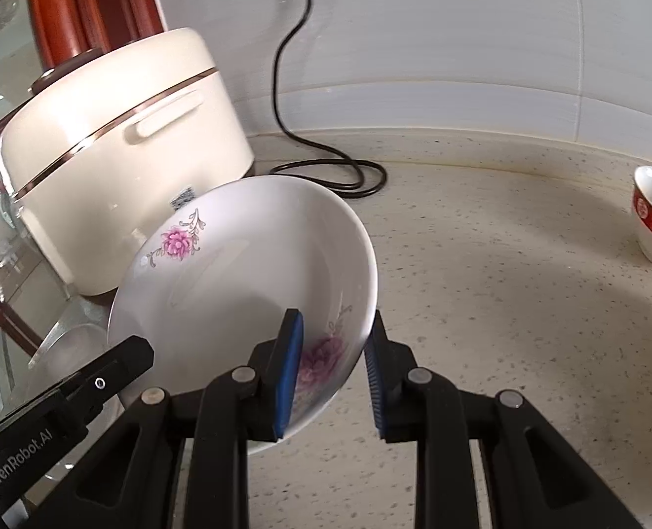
* **the speckled counter at x=501, y=328 vs the point at x=381, y=162 nearer:** the speckled counter at x=501, y=328
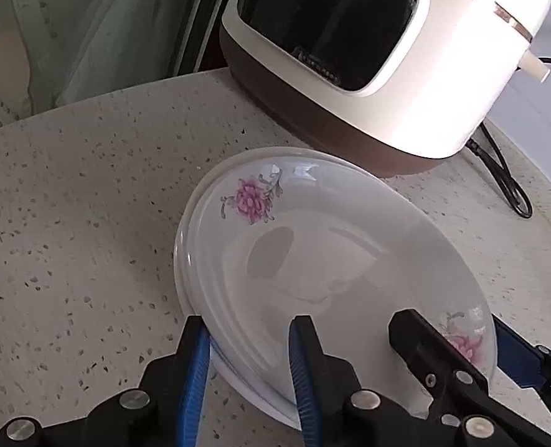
* **the point at x=178, y=209 vs the white rice cooker at x=383, y=28 nearer:** the white rice cooker at x=383, y=28
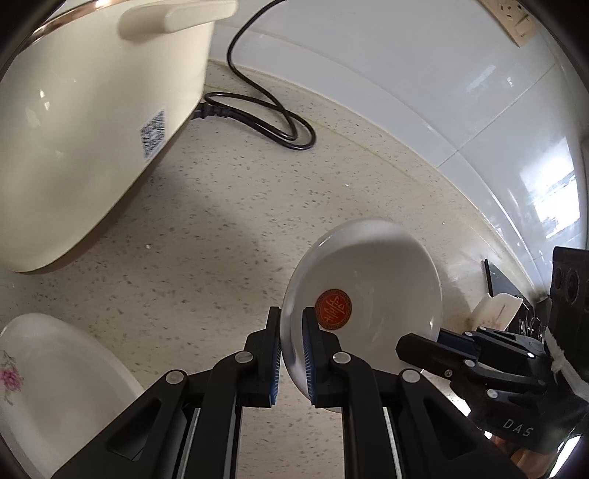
* **the white bowl at x=372, y=279 vs the point at x=460, y=152 nearer:** the white bowl at x=372, y=279
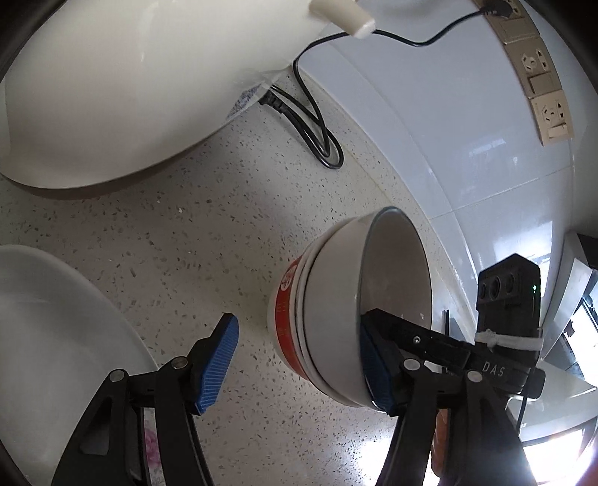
* **the speckled stone table at x=186, y=232 vs the point at x=265, y=302 nearer:** the speckled stone table at x=186, y=232
